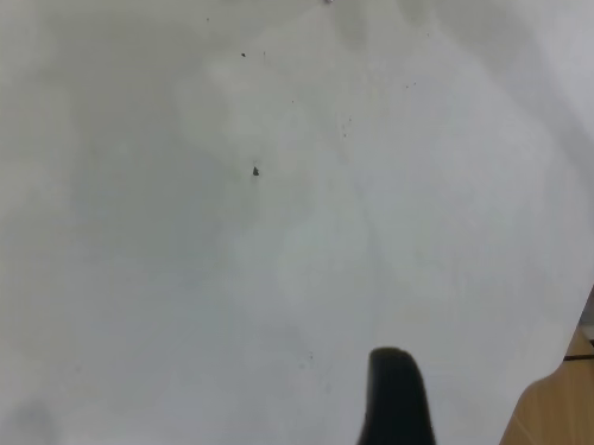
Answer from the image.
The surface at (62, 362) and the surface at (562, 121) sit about 469 millimeters from each other.
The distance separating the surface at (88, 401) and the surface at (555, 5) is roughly 533 millimeters.
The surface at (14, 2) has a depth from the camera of 315 millimeters.
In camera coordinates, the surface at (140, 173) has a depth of 335 millimeters.
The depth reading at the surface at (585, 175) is 617 millimeters.
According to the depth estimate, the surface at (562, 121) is 611 millimeters from the camera.
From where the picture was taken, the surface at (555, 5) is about 642 millimeters away.
